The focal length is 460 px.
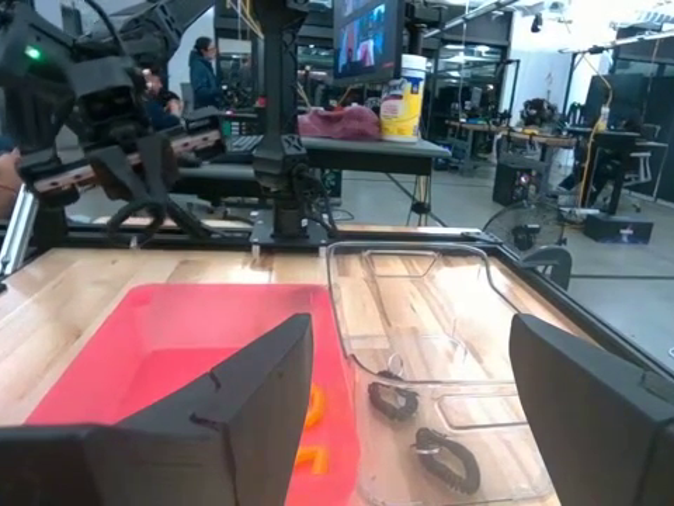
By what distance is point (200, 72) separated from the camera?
13.319ft

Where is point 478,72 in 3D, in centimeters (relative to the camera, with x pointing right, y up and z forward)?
(160.2, 204.0, 501.4)

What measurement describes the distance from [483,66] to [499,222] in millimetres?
2948

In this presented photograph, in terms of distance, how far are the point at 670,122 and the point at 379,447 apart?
5.660 metres

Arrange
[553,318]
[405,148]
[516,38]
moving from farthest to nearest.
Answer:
1. [516,38]
2. [405,148]
3. [553,318]

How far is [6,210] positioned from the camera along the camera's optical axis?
3.970 ft

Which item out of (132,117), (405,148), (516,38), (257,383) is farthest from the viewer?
(516,38)

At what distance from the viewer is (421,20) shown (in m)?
1.131

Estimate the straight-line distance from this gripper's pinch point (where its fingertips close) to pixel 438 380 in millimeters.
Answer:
349

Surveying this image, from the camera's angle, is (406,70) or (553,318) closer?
(553,318)

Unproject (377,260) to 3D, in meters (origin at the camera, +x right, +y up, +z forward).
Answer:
(0.067, -0.013, 0.739)

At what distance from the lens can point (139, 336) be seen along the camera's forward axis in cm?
44.3

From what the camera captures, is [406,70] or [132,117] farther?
[406,70]

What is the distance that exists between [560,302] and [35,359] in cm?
60.4

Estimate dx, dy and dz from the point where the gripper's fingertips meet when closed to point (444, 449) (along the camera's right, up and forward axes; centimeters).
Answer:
(6.5, -13.4, 23.9)

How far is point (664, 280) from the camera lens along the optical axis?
297.0 cm

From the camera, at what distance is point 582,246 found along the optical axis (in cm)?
360.8

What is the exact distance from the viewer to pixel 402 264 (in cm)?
73.0

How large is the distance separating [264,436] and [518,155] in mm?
4734

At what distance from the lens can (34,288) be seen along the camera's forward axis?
58.7 centimetres

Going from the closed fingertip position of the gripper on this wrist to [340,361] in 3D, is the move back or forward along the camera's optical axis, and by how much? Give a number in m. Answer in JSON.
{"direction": "forward", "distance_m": 0.237}

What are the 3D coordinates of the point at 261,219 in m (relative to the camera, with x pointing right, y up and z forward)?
(-0.133, 0.059, 0.832)

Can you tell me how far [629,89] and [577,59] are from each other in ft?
2.027

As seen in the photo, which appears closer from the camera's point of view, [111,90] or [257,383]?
[257,383]

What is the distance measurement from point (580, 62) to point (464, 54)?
124.5 cm

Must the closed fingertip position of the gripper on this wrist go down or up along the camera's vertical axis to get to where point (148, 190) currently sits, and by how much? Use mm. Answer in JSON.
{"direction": "up", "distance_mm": 76}

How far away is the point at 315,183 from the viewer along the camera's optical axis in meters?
0.742
